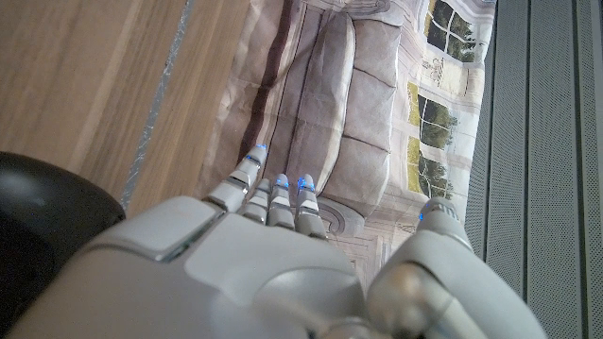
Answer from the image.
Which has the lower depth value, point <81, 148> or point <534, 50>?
point <81, 148>
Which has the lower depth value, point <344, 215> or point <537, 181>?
point <344, 215>
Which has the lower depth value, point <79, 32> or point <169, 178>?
point <79, 32>
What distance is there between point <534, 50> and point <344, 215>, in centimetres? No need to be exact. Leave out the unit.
163
